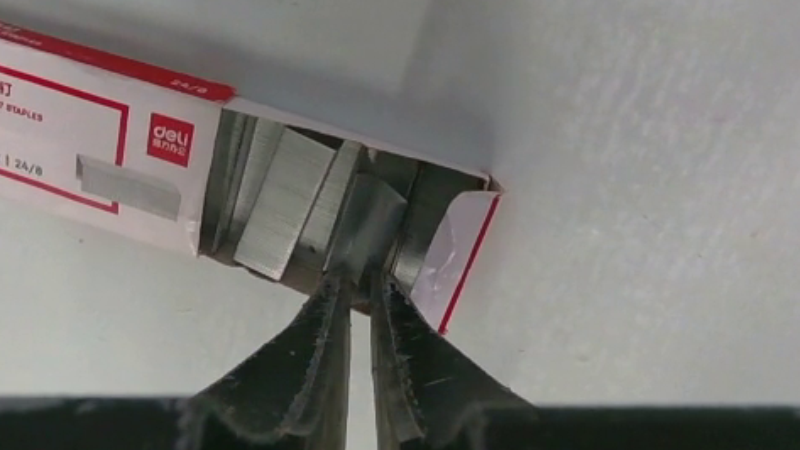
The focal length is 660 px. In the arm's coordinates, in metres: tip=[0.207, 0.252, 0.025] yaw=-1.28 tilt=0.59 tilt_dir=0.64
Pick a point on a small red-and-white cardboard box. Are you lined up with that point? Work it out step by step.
Small red-and-white cardboard box: at (46, 115)
Where the gripper would land: (364, 278)
Gap right in the image ~ -0.072 m
Gap up in the image ~ 0.037 m
Image right, in the arm's axes = (cos(yaw), sin(yaw)) = (cos(-1.28), sin(-1.28)) = (0.287, -0.958)
Image up, in the arm's axes = (-sin(yaw), cos(yaw)) = (0.958, 0.287)
Move = gap right * image right + gap up * image up = -0.072 * (0.287, -0.958) + 0.037 * (0.958, 0.287) = (0.015, 0.080) m
Goal = tip + move = (0.207, 0.252) + (0.015, 0.080) = (0.222, 0.332) m
Length of the move = sqrt(0.015**2 + 0.080**2) = 0.081 m
Lined up (within 0.02 m)? 0.081 >= 0.02, so no
